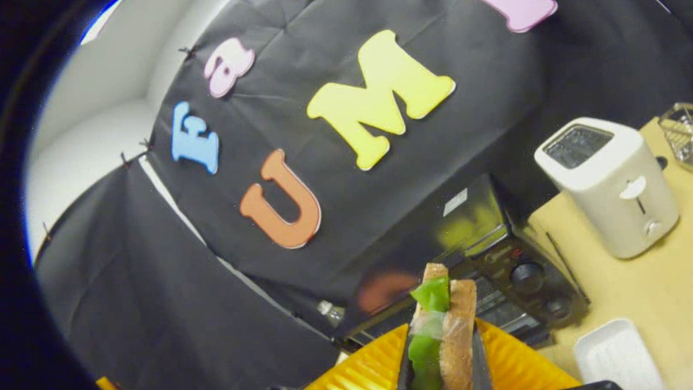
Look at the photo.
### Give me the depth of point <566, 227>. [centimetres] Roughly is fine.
40 centimetres

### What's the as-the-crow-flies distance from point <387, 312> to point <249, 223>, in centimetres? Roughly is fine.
82 centimetres

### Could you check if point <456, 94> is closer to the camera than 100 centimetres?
Yes

